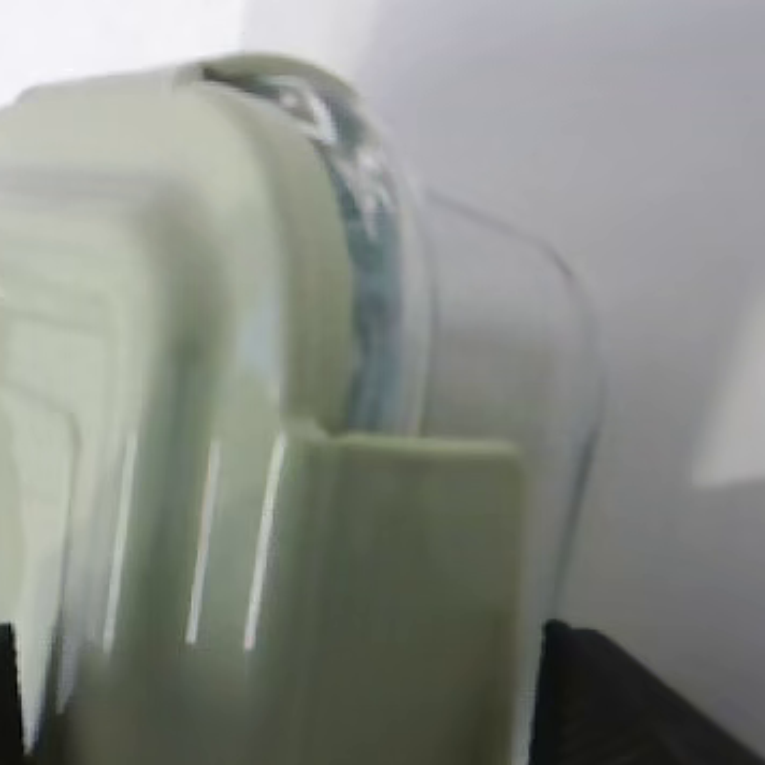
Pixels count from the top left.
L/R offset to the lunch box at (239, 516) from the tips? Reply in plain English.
The left/right gap between the gripper fingers and the lunch box at (239, 516) measures 0.3 cm left.

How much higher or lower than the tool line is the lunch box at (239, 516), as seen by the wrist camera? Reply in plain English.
Measured in the wrist cam image, the lunch box at (239, 516)'s vertical distance from the end effector's aim line is 3.3 cm up.

